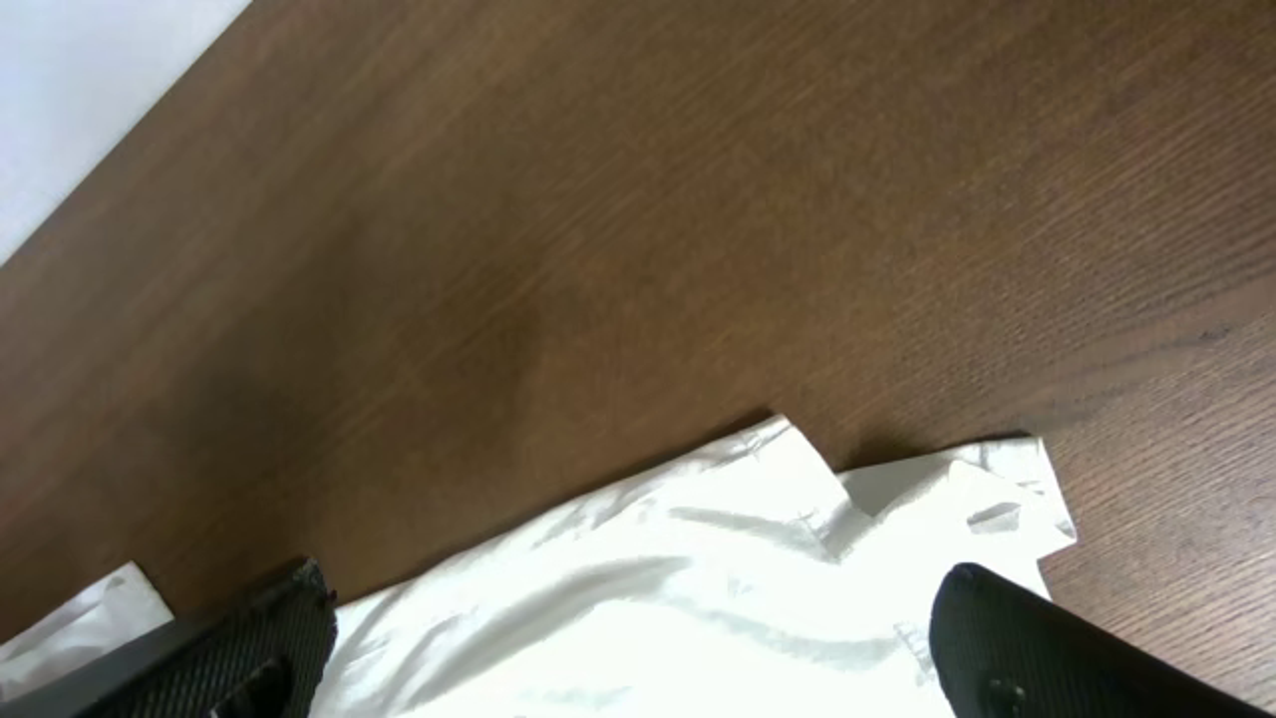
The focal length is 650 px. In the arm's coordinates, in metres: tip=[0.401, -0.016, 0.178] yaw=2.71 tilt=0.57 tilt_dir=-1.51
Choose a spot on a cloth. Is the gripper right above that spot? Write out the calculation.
Cloth: pixel (714, 591)
Going straight down, the gripper lands at: (763, 470)
Gap right in the picture: about -0.020 m
Gap up in the picture: about -0.051 m
Picture right, in the arm's axes = (cos(yaw), sin(yaw)) = (cos(2.71), sin(2.71)) = (-0.908, 0.418)
Picture up, in the arm's axes = (-sin(yaw), cos(yaw)) = (-0.418, -0.908)
Move = gap right * picture right + gap up * picture up = -0.020 * (-0.908, 0.418) + (-0.051) * (-0.418, -0.908) = (0.039, 0.038) m
New position = tip + move = (0.401, -0.016) + (0.039, 0.038) = (0.440, 0.022) m
Distance to move = sqrt(0.039^2 + 0.038^2) = 0.054 m
Lined up (within 0.02 m)? 0.054 >= 0.02, so no
